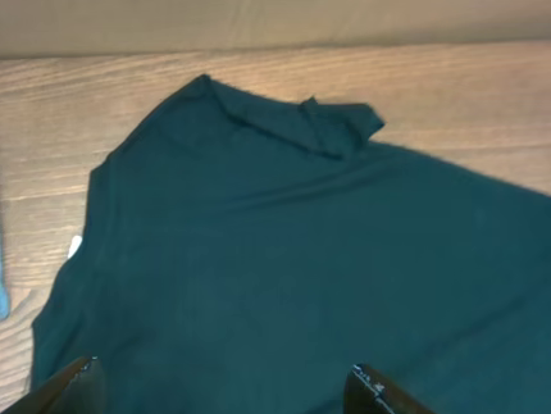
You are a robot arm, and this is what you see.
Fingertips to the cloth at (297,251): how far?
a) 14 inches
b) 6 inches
a
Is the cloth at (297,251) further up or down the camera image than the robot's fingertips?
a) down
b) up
b
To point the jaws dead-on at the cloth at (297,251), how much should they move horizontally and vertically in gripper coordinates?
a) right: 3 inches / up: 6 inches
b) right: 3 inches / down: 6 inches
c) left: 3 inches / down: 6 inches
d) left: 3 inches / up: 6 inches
b
